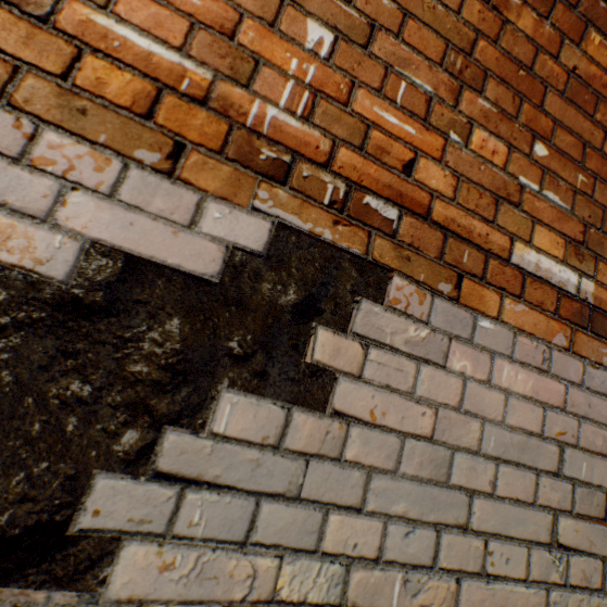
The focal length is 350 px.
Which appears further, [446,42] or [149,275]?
[446,42]

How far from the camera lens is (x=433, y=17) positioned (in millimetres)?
974

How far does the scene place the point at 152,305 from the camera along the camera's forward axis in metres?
0.69

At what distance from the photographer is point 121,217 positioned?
671 millimetres

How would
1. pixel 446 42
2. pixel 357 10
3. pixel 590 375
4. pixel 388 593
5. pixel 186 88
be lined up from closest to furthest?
pixel 186 88 < pixel 388 593 < pixel 357 10 < pixel 446 42 < pixel 590 375

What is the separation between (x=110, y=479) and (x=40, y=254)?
16.0 inches

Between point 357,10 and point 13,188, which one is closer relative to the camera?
point 13,188

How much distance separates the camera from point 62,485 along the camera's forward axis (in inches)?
24.3

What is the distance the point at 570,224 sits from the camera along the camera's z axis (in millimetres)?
1138

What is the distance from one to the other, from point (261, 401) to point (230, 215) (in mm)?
398

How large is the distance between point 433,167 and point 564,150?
567 mm

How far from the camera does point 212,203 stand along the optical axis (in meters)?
0.75

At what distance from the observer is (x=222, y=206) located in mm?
753

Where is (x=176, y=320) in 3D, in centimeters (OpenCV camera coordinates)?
(-25, 3, 70)

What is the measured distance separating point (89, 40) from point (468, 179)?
987 millimetres

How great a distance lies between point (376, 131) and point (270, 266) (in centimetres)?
48

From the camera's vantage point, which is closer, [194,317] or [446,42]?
[194,317]

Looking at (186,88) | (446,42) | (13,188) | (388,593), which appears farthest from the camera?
(446,42)

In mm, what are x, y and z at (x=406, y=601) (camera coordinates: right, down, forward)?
(236, 672, 813)

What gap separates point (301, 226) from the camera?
2.60 ft

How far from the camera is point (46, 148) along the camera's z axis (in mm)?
657

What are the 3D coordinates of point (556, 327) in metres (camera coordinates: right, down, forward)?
(0.80, 0.07, 1.08)

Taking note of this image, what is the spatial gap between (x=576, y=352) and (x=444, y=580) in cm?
78
